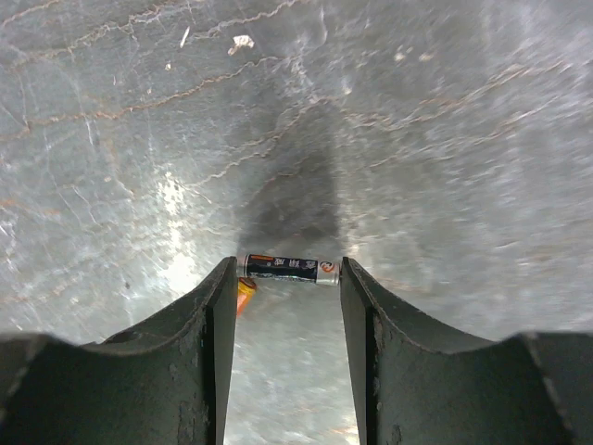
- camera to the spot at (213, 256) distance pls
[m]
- about 0.162 metres
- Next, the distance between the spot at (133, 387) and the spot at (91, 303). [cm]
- about 13.5 centimetres
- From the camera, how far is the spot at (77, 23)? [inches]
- about 5.6 inches
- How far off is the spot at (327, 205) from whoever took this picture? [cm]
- about 15.9 centimetres
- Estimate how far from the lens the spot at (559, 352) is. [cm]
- about 3.3 centimetres
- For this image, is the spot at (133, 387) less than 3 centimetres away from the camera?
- no
